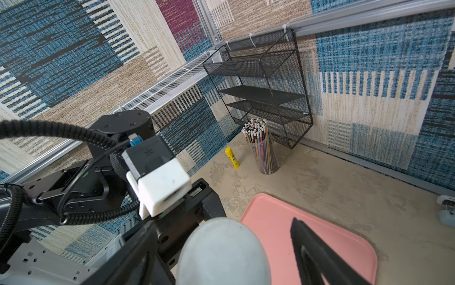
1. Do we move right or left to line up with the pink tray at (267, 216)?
Right.
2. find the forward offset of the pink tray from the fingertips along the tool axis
~276 millimeters.
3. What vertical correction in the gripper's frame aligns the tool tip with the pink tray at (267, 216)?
316 millimeters down.
